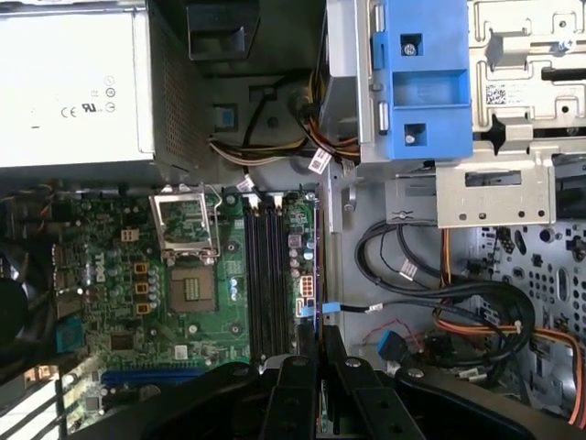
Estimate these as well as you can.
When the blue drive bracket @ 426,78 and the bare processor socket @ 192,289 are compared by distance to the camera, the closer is the blue drive bracket.
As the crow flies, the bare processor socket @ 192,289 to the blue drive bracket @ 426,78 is 256 mm.
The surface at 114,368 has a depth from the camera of 334 mm.
